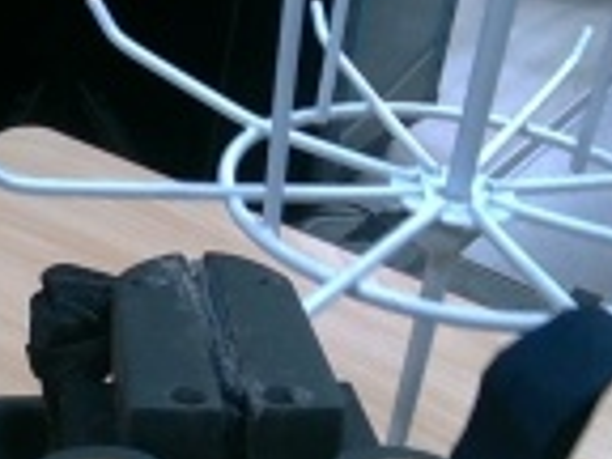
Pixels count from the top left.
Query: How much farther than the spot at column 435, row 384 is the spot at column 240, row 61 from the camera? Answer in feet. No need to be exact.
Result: approx. 3 ft
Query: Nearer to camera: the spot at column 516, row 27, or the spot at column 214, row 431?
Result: the spot at column 214, row 431
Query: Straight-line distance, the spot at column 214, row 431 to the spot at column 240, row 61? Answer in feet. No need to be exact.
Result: approx. 5 ft
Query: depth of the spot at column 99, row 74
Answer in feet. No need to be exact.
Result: approx. 5 ft
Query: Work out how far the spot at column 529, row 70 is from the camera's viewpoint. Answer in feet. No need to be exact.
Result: approx. 9 ft
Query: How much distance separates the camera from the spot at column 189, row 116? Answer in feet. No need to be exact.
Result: approx. 5 ft
